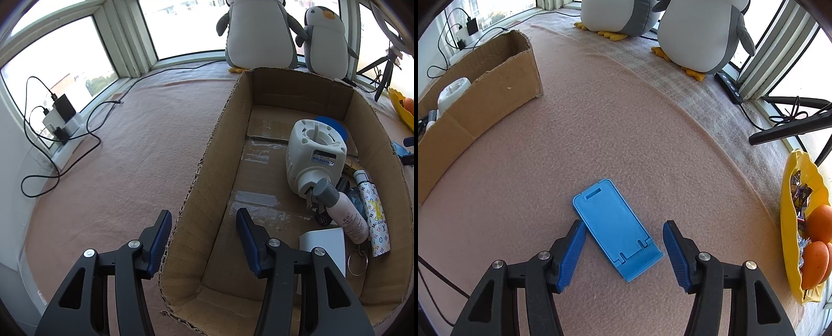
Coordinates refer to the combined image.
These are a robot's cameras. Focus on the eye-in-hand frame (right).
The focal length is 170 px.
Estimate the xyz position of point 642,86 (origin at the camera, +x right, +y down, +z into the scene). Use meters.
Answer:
(0.022, -0.103, 0.191)

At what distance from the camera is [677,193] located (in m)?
0.141

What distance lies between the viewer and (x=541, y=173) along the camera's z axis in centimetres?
13.3

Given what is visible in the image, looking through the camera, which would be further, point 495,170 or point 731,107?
point 731,107

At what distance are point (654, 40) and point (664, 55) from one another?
0.300ft

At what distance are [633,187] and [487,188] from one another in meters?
0.142

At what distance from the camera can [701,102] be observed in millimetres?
199

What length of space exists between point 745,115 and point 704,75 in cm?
9.3

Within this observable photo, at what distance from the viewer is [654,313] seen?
9.7cm

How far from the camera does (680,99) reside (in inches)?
7.69

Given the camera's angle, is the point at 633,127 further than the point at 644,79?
No

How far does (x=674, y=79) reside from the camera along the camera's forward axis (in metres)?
0.211

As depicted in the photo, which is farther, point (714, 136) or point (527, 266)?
point (714, 136)

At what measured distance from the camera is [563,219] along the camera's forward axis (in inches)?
4.77

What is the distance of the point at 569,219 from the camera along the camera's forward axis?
0.122m

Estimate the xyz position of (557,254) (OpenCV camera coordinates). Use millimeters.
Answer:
(-36, 45, 74)

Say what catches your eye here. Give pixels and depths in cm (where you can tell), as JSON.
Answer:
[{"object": "blue phone stand", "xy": [615, 228], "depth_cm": 11.8}, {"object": "yellow dish", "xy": [790, 235]}, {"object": "box", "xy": [474, 101]}, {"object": "black tripod", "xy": [793, 128]}]

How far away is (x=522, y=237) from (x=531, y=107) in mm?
138
